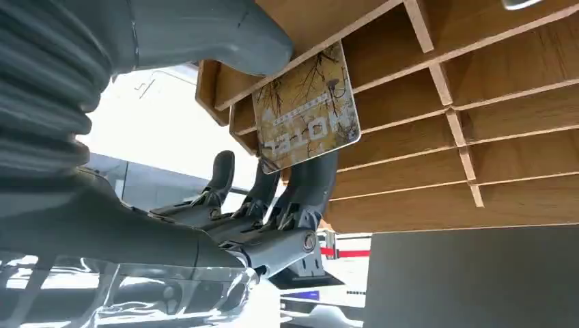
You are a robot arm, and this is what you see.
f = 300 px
Question: Which one is farther, camera-wise: the point at [531, 156] or the point at [561, 309]?
Answer: Between the point at [531, 156] and the point at [561, 309], the greater distance from the camera belongs to the point at [561, 309].

Question: What's the spatial distance between the yellow-brown patterned hotel card located at [307, 110] and the point at [250, 139] (cm)? A rough figure will do.
Answer: A string stretched from the yellow-brown patterned hotel card located at [307, 110] to the point at [250, 139] would measure 5 cm.

Question: What's the length of the vector from the point at [561, 309] to the point at [402, 298] (cm)? A rough figure will do.
Answer: The point at [561, 309] and the point at [402, 298] are 10 cm apart.

Question: Estimate the distance from the camera to the yellow-brown patterned hotel card located at [307, 110]. [cm] A rough figure will do.
Answer: Relative to the camera, the yellow-brown patterned hotel card located at [307, 110] sits at a depth of 13 cm.

Question: Quick check: how far is the point at [462, 272] from the point at [217, 105] (cm)? A rough figure will do.
Answer: The point at [462, 272] and the point at [217, 105] sit about 23 cm from each other.

Question: How much further from the lens than the point at [440, 220] is the point at [402, 298] (cm)? A rough figure will do.
Answer: The additional distance from the camera to the point at [402, 298], beyond the point at [440, 220], is 7 cm.

